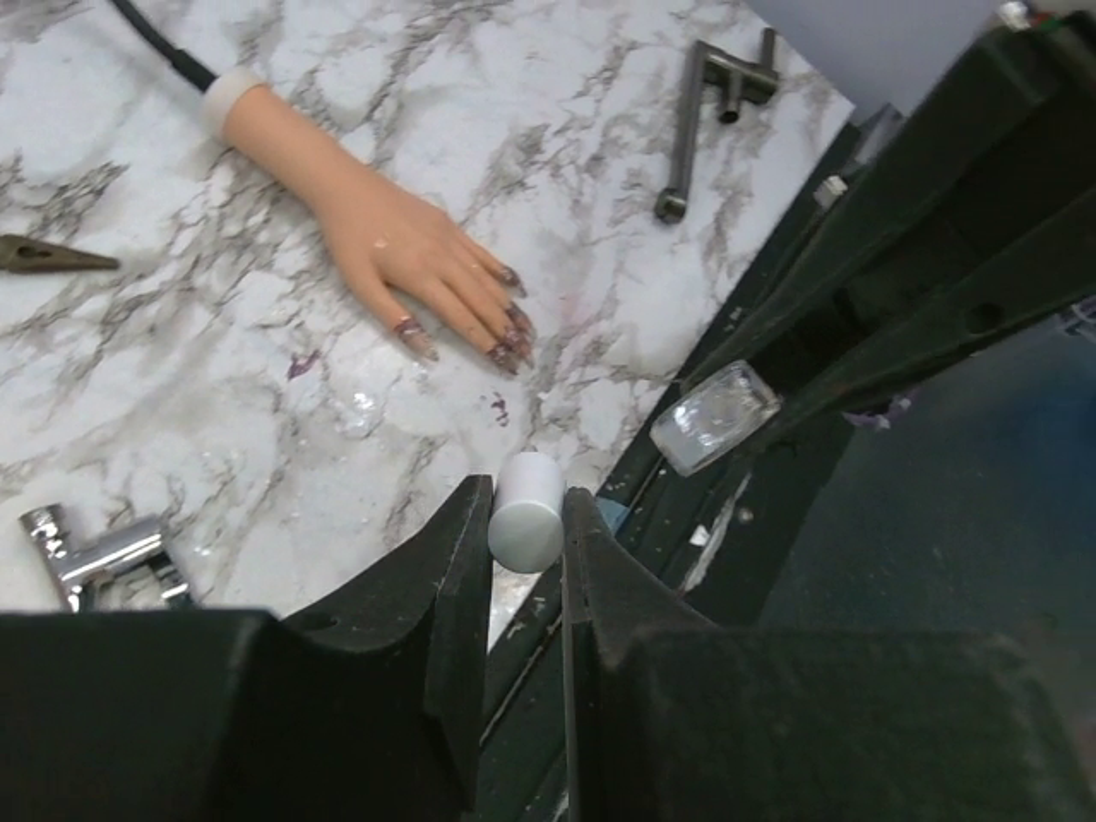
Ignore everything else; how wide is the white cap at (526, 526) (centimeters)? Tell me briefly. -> I'd put it at 1.2 cm.
